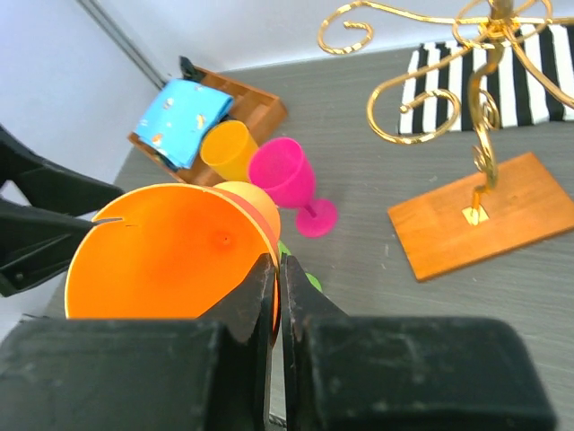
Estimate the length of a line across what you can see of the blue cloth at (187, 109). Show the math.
Physical span ≈ 17.8 cm
Endpoints: (158, 152), (204, 86)
Span in pixels = √((204 − 158)² + (152 − 86)²) = 80 px
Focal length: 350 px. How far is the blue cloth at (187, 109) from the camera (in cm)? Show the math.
Depth = focal length × physical span / span in pixels = 350 × 17.8 / 80 = 77.9 cm
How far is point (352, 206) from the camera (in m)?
0.585
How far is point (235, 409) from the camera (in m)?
0.059
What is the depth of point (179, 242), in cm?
19.0
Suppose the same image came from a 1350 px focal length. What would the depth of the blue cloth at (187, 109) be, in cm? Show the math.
Depth = focal length × physical span / span in pixels = 1350 × 17.8 / 80 = 300.4 cm
